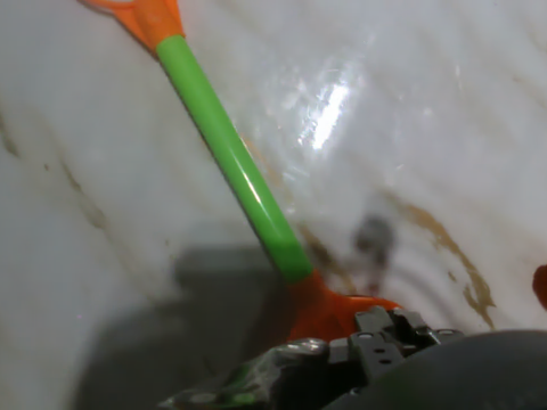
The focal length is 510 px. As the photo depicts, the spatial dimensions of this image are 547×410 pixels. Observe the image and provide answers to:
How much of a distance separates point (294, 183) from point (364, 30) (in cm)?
11.1

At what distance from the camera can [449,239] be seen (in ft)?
1.139

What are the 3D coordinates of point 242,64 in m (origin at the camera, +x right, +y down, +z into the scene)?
(-0.020, -0.092, 0.338)

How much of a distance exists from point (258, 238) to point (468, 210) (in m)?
0.145

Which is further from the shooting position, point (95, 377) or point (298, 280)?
point (95, 377)

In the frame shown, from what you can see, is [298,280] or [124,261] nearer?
[298,280]

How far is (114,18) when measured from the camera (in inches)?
13.17

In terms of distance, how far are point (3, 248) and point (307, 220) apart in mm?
197

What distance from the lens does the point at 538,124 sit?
343 mm

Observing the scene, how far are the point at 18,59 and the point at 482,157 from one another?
30.8 cm

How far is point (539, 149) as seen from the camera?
0.344 m

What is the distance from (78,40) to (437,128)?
23.9 cm

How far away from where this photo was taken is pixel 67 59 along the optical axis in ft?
1.102

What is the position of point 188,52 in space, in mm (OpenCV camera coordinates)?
(-51, -92, 316)

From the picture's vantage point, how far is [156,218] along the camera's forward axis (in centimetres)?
34.3

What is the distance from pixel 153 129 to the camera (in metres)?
0.339

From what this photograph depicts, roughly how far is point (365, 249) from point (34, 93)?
23.6 centimetres

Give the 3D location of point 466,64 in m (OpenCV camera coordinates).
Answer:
(0.129, -0.094, 0.340)

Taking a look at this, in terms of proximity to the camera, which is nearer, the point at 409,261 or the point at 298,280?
the point at 298,280

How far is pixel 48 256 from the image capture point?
343 millimetres

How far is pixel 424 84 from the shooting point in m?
0.341
